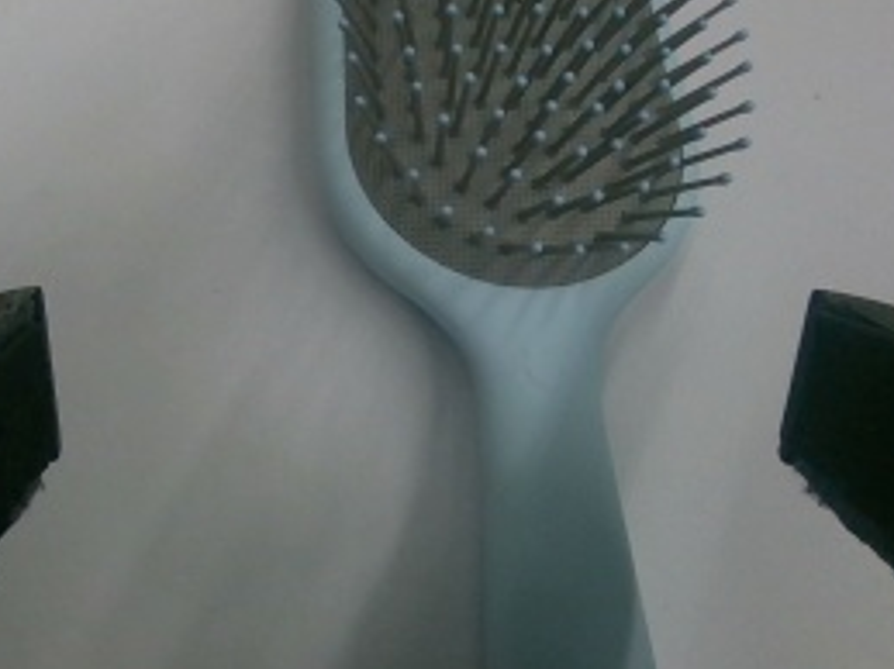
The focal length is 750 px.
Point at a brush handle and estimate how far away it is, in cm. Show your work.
Position in the image: (564, 601)
Opposite edges: (486, 513), (621, 509)
Span in the image = √((621 − 486)² + (513 − 509)²) = 135 px
Physical span ≈ 2.1 cm
Depth = focal length × physical span / span in the image = 750 × 2.1 / 135 = 11.7 cm
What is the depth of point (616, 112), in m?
0.133
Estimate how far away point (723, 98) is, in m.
0.165
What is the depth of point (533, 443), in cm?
12.1
